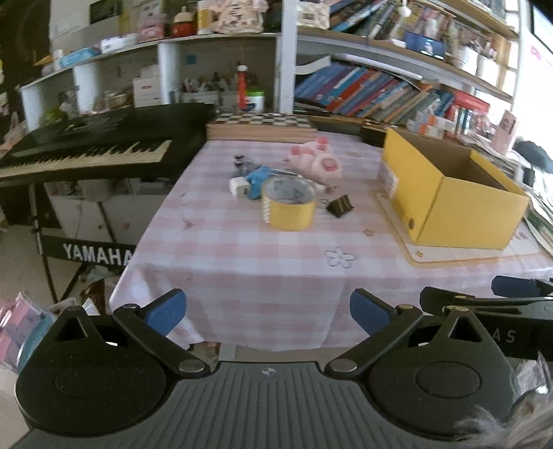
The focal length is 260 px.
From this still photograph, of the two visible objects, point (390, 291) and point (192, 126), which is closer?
point (390, 291)

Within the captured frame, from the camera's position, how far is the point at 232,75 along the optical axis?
0.859 metres

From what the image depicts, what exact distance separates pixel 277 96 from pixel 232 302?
66.3 centimetres

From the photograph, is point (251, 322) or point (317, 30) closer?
point (251, 322)

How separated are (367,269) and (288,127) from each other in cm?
44.9

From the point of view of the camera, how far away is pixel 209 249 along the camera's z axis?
32.4cm

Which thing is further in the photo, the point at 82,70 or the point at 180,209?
the point at 82,70

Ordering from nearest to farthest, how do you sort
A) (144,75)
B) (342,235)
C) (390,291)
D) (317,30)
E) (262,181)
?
(390,291) < (342,235) < (262,181) < (317,30) < (144,75)

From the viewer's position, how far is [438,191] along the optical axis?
0.925 feet

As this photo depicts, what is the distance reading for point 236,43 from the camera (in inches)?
32.32

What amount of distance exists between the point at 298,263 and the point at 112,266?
852mm

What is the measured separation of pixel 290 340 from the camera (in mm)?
388

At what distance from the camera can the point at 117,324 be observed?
0.257 ft

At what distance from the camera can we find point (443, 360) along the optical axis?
0.171 ft

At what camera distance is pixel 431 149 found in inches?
17.53

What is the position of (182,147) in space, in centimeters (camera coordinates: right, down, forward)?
(-19.4, -18.9, 55.5)

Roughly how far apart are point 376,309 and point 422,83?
0.966 meters

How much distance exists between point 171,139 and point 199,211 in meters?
0.315

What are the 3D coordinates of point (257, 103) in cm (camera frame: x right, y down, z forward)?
(-3.0, -41.7, 77.9)

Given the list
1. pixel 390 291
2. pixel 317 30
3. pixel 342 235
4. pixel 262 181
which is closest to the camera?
pixel 390 291

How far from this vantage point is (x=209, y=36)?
631 millimetres

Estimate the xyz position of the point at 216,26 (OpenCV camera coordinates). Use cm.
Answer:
(-14.4, -57.7, 55.6)

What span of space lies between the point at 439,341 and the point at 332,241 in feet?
0.942
